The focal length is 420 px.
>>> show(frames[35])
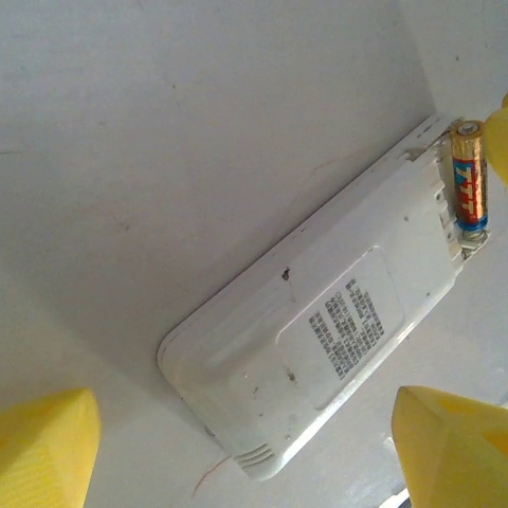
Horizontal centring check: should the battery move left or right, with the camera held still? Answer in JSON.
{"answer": "left"}

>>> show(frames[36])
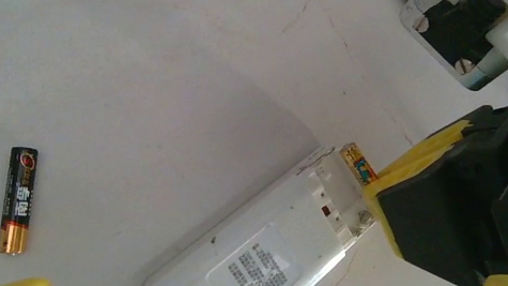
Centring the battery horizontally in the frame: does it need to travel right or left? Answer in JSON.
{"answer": "right"}

